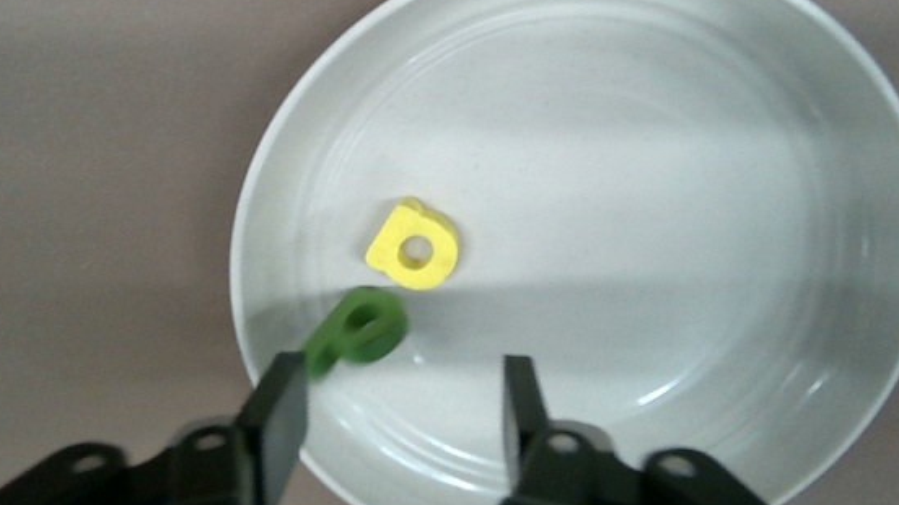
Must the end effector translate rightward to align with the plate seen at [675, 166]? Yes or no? Yes.
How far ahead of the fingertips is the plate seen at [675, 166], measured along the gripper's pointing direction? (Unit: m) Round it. Around 0.03 m forward.
